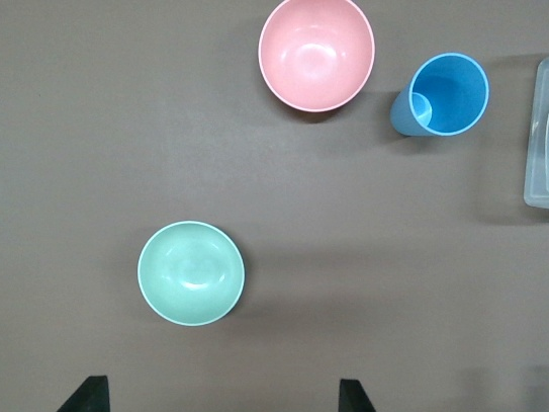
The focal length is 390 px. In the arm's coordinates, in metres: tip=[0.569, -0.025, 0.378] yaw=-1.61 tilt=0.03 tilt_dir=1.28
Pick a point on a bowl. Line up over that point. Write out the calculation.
Bowl: pixel (191, 265)
Spot straight below the gripper: (250, 257)
Offset right in the image ≈ -0.082 m
Offset up in the image ≈ -0.008 m
Image right, in the arm's axes = (cos(yaw), sin(yaw)) = (cos(-1.61), sin(-1.61)) = (-0.039, -0.999)
Image up, in the arm's axes = (-sin(yaw), cos(yaw)) = (0.999, -0.039)
Move = offset right × image right + offset up × image up = -0.082 × (-0.039, -0.999) + (-0.008) × (0.999, -0.039) = (-0.005, 0.082) m
Target = tip + move = (0.569, -0.025) + (-0.005, 0.082) = (0.564, 0.057) m
Length of the move = √((-0.005)² + 0.082²) = 0.082 m
Lined up to begin with (within 0.02 m)? 0.082 ≥ 0.02, so no
